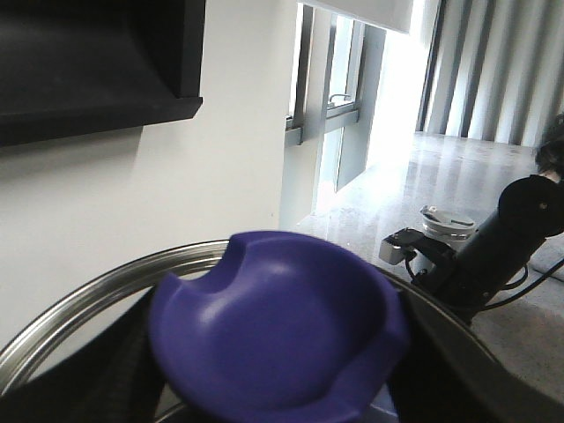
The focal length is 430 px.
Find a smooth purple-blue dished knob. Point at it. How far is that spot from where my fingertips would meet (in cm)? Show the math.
Where the fingertips would meet: pixel (281, 317), depth ≈ 11.6 cm
Smooth purple-blue dished knob: pixel (291, 334), depth ≈ 9.7 cm
Ahead = object depth - fingertip depth = 9.7 - 11.6 = -1.9 cm
Right of the fingertips ≈ 0.2 cm
Down from the fingertips ≈ -0.2 cm
Straight-line distance = sqrt(ahead^2 + right^2 + down^2) = sqrt((-1.9)^2 + 0.2^2 + (-0.2)^2) = 1.9 cm
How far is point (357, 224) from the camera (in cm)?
100.4
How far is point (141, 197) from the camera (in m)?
0.498
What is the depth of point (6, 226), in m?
0.360
